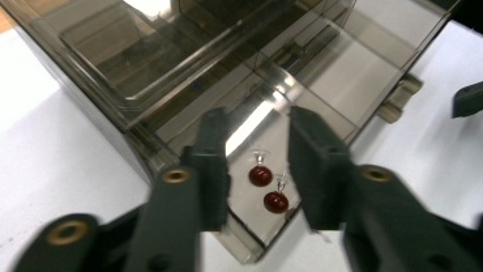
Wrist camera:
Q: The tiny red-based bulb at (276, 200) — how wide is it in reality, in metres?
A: Something like 0.010 metres.
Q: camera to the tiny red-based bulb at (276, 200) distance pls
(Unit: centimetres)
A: It's roughly 12.3 centimetres from the lens.
